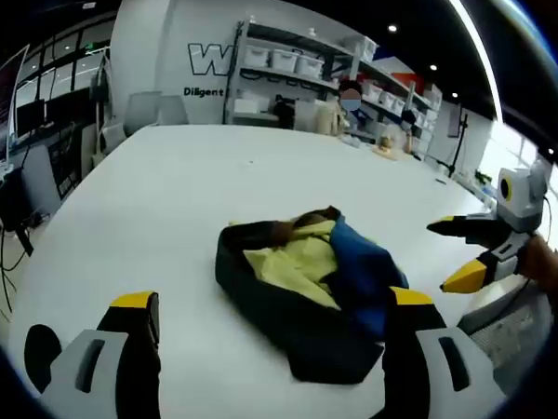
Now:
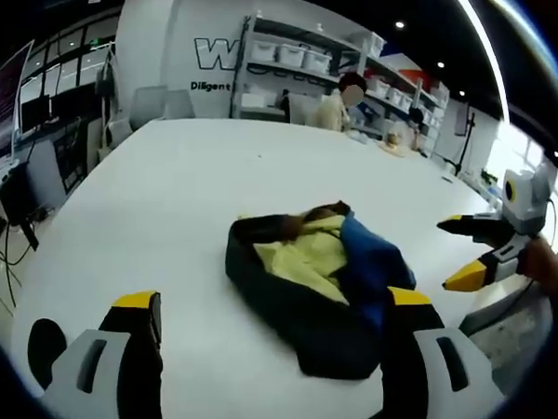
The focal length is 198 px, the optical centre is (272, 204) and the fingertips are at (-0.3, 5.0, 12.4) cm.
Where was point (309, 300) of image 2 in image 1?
[299, 306]
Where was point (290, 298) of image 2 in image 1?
[281, 304]
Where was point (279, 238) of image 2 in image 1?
[269, 245]
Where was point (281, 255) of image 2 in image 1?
[271, 261]
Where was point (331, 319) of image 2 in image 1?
[322, 325]
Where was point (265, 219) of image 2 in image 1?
[254, 225]
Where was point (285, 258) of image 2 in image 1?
[275, 264]
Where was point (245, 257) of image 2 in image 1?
[233, 264]
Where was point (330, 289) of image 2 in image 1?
[320, 294]
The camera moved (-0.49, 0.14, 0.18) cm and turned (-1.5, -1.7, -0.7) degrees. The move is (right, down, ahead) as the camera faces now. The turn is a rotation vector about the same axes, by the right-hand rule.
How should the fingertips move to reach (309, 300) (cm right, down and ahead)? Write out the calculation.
In image 1: (299, 306)
Lens distortion: too large to triangulate
Depth by eye ≈ 16.0 cm
Right of the camera ≈ 3.3 cm
Down from the camera ≈ 8.5 cm
From the fingertips = (right, down, depth) - fingertips = (3.3, 8.5, 16.0) - (-0.3, 5.0, 12.4) = (3.6, 3.5, 3.6) cm
Would closing now pinch that exact spot? no
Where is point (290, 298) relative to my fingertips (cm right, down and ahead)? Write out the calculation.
In image 1: (281, 304)
Lens distortion: small
Corrected for the turn = (281, 304) rotated by (1.5, 1.7, 0.7) degrees = (286, 298)
Shift in x = 286 - 290 = -4 px, too small to triangulate
Depth by eye ≈ 16.3 cm
Right of the camera ≈ 1.7 cm
Down from the camera ≈ 8.4 cm
From the fingertips = (right, down, depth) - fingertips = (1.7, 8.4, 16.3) - (-0.3, 5.0, 12.4) = (2.0, 3.4, 3.9) cm
Would closing now pinch that exact spot? no
